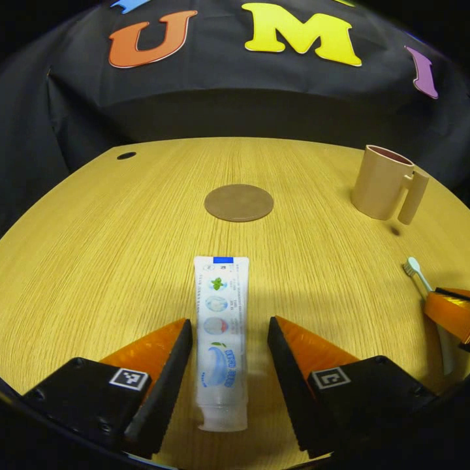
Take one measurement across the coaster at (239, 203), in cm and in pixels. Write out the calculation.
Actual size ≈ 9.3 cm
Opposite edges: (203, 203), (273, 203)
Size in pixels = 273 − 203 = 70 px
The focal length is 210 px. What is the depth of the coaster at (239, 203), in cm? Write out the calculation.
Depth = focal length × actual size / size in pixels = 210 × 9.3 / 70 = 27.9 cm
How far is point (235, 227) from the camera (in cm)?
23.2
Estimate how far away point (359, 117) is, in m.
0.442
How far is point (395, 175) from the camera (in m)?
0.188
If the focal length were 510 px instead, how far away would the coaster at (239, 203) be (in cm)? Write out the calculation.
Depth = focal length × actual size / size in pixels = 510 × 9.3 / 70 = 67.8 cm
